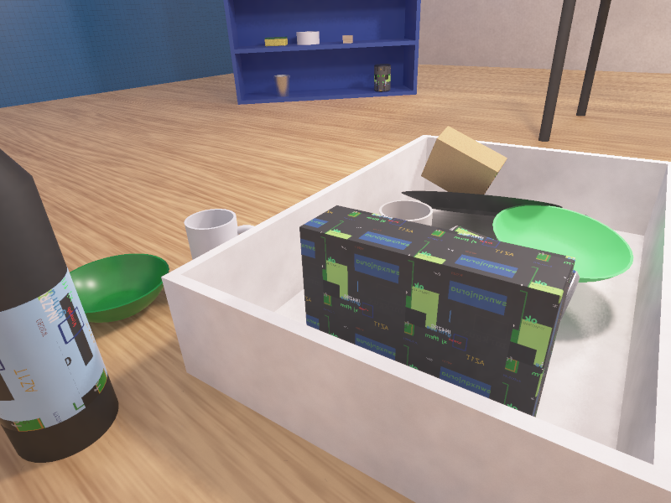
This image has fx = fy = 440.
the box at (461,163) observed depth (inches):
23.1
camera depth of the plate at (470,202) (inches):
23.9
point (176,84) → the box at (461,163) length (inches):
97.2
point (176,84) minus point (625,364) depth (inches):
85.0
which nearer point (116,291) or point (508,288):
point (508,288)
